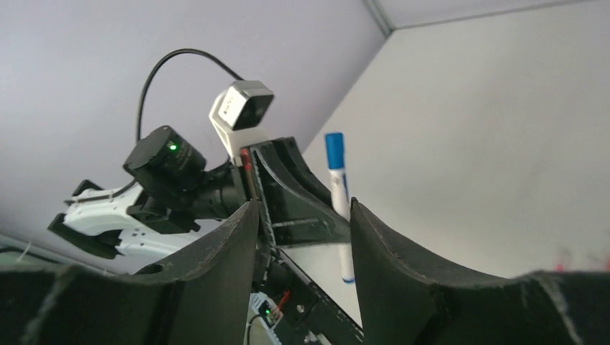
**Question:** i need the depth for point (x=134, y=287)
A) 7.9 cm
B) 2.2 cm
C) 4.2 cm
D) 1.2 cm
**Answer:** C) 4.2 cm

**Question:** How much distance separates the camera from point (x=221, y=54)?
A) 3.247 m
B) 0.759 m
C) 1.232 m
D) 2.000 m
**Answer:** B) 0.759 m

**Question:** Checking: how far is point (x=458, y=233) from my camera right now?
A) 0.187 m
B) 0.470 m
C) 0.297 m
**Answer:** B) 0.470 m

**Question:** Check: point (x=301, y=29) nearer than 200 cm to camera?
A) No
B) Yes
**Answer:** B) Yes

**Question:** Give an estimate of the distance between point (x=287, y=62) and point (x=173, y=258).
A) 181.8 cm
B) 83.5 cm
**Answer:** B) 83.5 cm

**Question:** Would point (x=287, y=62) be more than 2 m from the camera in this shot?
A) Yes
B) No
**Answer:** B) No

